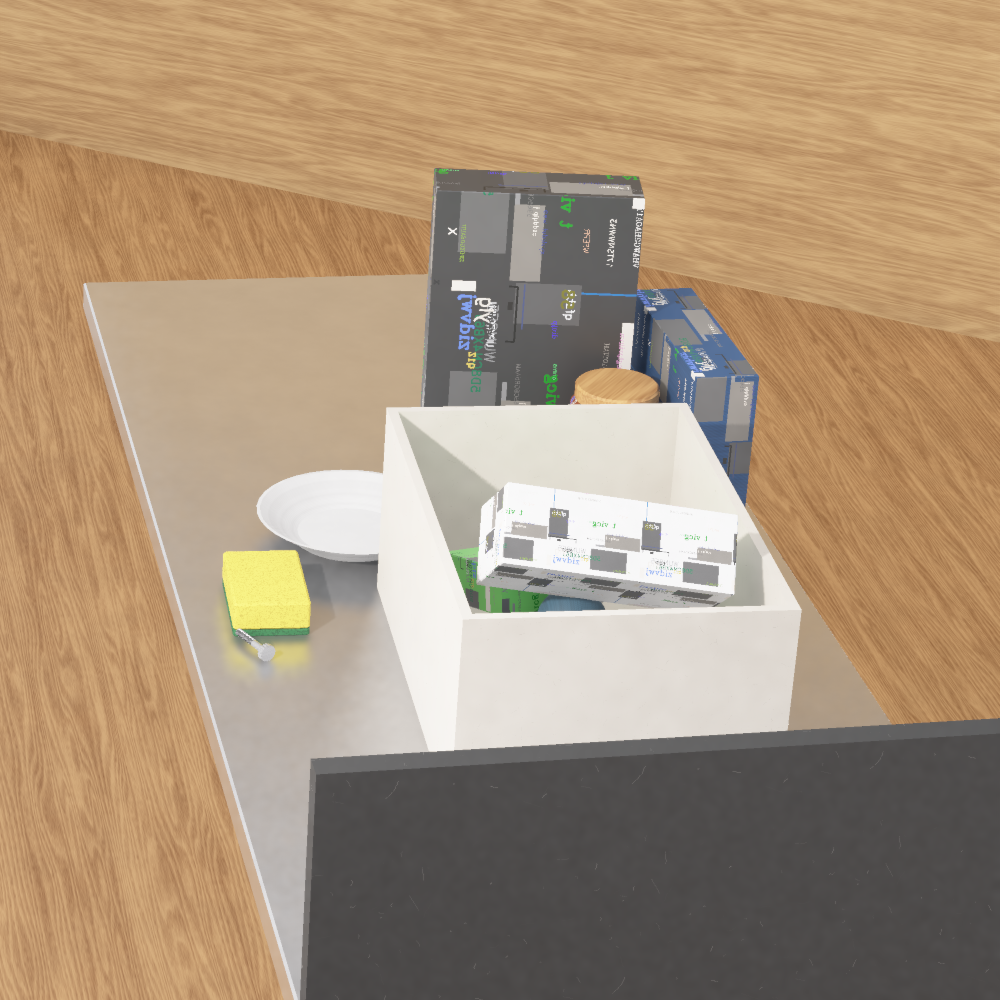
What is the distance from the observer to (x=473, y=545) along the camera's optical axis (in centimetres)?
284.5

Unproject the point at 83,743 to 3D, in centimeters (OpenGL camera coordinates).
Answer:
(-51.8, -30.3, -411.4)

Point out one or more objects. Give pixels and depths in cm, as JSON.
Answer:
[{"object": "bolt", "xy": [263, 649], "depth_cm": 271.5}, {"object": "box", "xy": [606, 548], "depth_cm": 251.7}]

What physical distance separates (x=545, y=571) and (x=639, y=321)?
1.971 ft

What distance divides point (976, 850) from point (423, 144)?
11.963 feet

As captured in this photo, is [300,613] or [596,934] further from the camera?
[300,613]

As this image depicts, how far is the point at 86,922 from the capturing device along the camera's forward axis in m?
3.754

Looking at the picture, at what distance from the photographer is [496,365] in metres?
3.010

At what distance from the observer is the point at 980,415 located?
17.084 feet

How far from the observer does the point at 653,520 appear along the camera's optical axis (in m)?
2.534

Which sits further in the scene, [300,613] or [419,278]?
[419,278]

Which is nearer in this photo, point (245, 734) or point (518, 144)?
point (245, 734)

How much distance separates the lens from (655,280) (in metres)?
5.635

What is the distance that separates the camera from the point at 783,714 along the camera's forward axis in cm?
253.4

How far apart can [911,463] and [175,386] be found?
2047 mm

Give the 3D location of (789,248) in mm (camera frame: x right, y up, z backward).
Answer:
(488, 424, -5568)

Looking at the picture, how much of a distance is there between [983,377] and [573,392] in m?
2.430

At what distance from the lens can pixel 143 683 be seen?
167.73 inches
